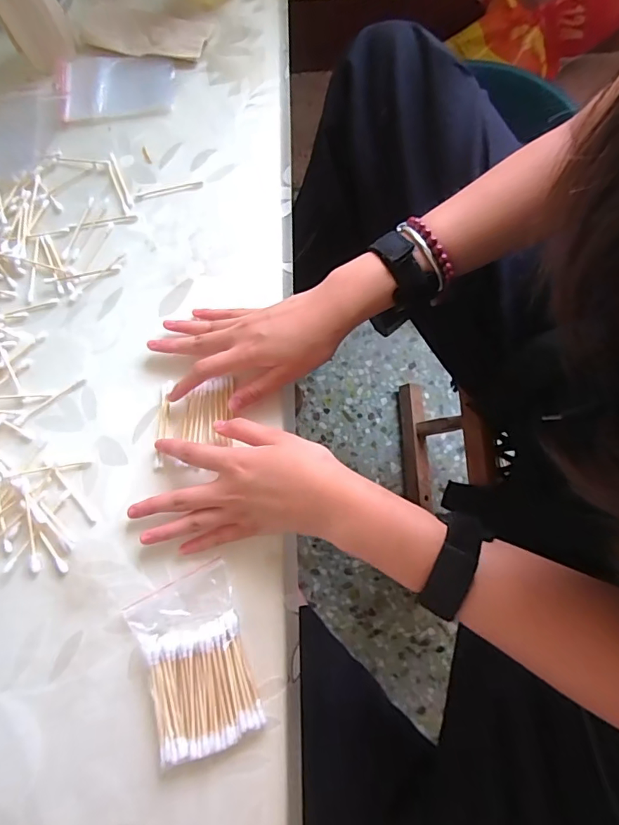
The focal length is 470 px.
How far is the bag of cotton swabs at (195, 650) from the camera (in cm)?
32.3
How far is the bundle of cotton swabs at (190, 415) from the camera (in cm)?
38.1
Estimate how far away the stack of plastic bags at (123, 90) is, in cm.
50.1
